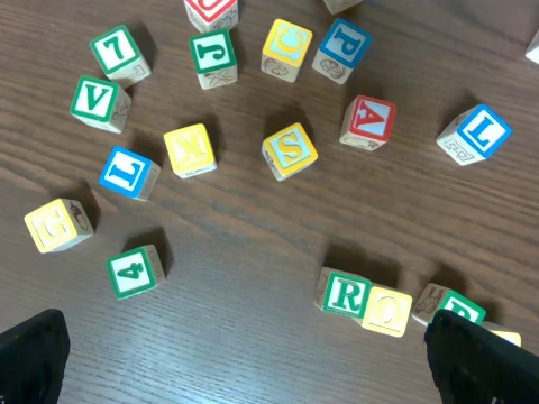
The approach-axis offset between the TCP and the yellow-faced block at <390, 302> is one hundred twenty-four millimetres.
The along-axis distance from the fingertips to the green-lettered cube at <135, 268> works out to one hundred thirty-seven millimetres.
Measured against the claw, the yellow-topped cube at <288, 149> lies right.
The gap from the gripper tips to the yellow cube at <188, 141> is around one hundred eighty-five millimetres.
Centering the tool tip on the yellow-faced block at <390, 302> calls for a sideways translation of one hundred one millimetres to the right.
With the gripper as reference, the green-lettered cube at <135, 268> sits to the left.
